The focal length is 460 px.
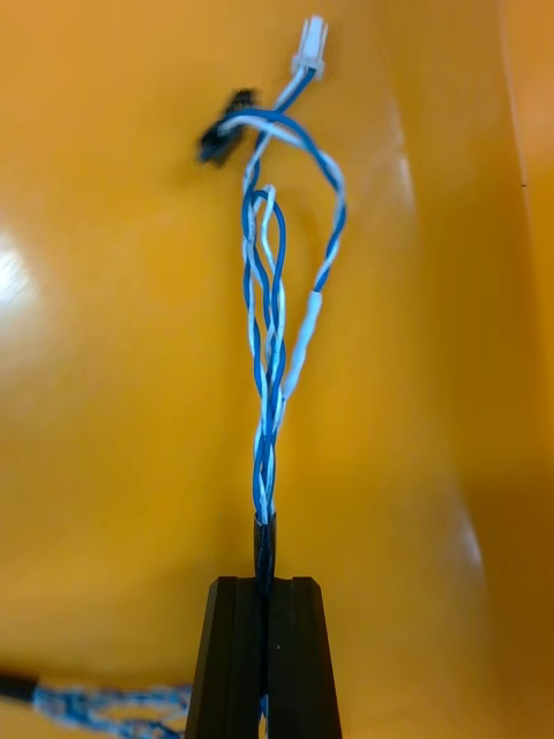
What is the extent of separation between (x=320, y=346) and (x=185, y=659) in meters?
0.09

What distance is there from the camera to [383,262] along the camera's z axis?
0.313 ft

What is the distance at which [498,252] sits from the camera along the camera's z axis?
96mm

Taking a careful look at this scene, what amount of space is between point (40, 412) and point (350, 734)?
0.386ft

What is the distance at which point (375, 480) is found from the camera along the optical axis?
10.6 cm

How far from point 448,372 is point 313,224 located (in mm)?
44

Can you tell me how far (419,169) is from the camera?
0.09m

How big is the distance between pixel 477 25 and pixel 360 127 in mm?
29

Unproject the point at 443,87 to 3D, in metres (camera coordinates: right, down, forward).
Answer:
(0.035, -0.056, 0.089)

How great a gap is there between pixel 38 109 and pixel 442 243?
0.276ft

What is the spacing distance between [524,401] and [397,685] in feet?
0.27

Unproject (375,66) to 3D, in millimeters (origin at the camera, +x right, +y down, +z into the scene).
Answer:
(21, -59, 87)

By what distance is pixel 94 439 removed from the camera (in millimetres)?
100

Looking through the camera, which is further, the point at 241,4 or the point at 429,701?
the point at 429,701

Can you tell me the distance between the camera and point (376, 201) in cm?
9.3

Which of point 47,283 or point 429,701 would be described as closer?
point 47,283

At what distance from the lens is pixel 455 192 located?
9.3 cm

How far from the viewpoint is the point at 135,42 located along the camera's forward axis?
0.08m

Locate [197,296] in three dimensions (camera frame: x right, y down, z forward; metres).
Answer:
(-0.014, -0.015, 0.095)

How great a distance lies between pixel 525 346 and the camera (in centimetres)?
10.1

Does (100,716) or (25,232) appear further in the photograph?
(100,716)
